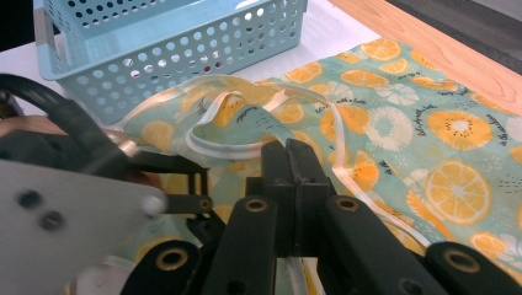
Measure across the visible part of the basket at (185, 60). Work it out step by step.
Physical span ≈ 22.9 cm
Opposite edges: (38, 62), (257, 62)
Span in pixels = 257 − 38 = 219 px
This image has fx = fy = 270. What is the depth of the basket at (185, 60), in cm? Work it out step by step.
Distance from the camera = focal length × physical span / span in pixels = 270 × 22.9 / 219 = 28.2 cm
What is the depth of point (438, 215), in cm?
21.2
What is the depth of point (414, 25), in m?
0.399
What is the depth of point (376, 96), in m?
0.272
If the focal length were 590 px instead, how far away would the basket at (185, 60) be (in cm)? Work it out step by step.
Distance from the camera = focal length × physical span / span in pixels = 590 × 22.9 / 219 = 61.7 cm
